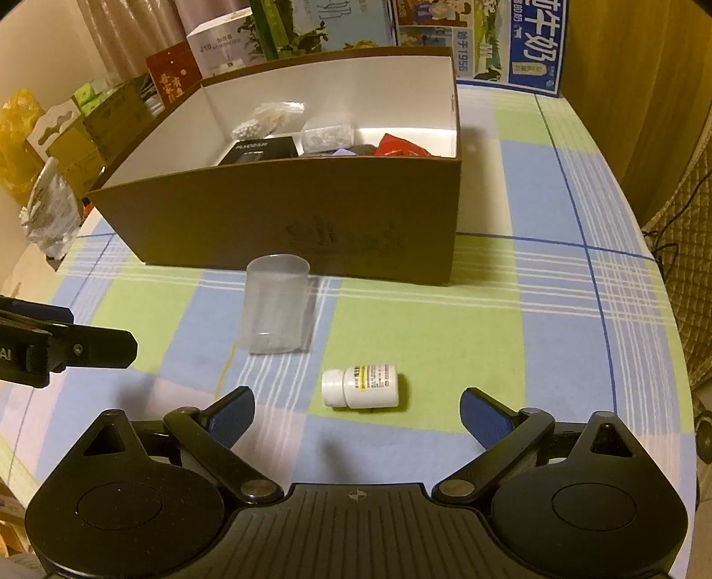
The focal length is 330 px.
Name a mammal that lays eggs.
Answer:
Platypus
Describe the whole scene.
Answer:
A black gripper reaches over a table covered with a blue, green and white checked cloth. A small white bottle lies on its side near a translucent plastic cup, with a large open box of assorted items behind them. More boxes and colourful packaging stand in the background.
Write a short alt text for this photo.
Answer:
Robot gripper facing a table of household items
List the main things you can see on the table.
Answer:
open box, clear plastic cup, small white bottle, checked tablecloth
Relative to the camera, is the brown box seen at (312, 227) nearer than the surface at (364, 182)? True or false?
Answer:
False
